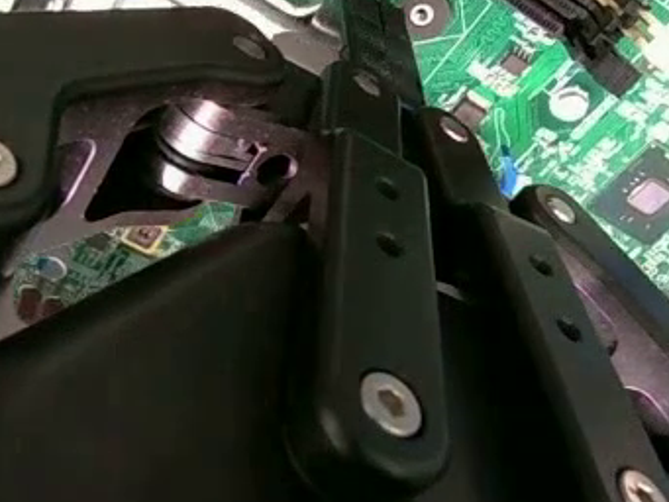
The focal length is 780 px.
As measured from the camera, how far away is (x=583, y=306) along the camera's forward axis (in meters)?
0.100

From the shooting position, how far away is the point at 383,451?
6.7 centimetres

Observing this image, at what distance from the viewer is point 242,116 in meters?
0.116

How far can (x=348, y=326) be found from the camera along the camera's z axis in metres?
0.076

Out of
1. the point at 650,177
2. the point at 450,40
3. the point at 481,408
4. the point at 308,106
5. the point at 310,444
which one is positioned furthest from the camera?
the point at 650,177

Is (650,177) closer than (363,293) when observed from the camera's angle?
No

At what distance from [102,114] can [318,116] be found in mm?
36

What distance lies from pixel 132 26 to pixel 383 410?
0.212 feet

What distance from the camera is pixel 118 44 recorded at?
9.9cm

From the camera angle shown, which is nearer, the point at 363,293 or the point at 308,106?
the point at 363,293

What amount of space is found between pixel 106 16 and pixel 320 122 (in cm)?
3.4

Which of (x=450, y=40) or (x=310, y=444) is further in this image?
(x=450, y=40)

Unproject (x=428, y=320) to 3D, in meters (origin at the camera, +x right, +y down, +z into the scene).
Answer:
(0.010, 0.007, 0.084)

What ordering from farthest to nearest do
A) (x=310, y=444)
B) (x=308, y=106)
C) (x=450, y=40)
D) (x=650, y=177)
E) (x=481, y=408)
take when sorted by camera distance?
(x=650, y=177), (x=450, y=40), (x=308, y=106), (x=481, y=408), (x=310, y=444)

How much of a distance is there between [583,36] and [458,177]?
50 millimetres

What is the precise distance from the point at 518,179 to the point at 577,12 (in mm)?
45

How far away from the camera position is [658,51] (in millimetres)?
143

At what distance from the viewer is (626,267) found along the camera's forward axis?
0.128 metres

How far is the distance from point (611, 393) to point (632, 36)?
8.3cm

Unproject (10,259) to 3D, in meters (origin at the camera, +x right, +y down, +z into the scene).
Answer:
(-0.031, 0.001, 0.074)

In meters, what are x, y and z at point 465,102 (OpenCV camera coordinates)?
(0.029, -0.033, 0.173)

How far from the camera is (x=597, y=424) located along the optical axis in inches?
3.24

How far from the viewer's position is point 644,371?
117mm
